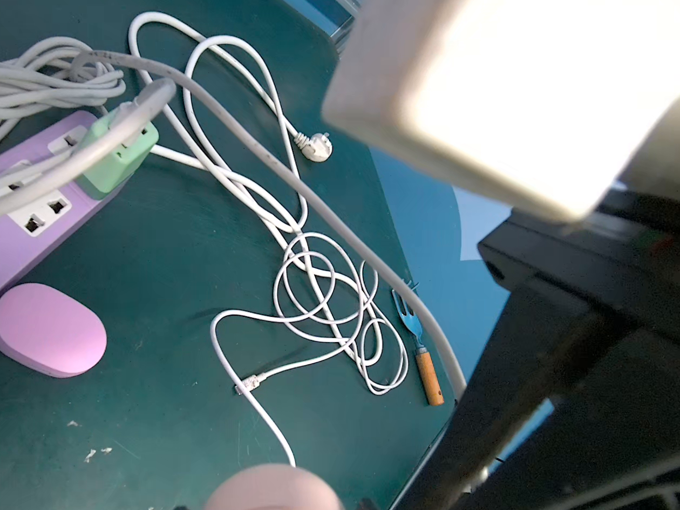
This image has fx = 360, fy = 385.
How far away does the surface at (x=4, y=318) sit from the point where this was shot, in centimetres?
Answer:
about 15.2 cm
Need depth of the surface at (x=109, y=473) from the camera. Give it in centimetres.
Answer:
about 18.6 cm
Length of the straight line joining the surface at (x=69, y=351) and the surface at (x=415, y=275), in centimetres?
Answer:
about 63.0 cm
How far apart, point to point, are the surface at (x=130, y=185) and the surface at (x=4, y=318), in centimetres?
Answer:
about 13.9 cm
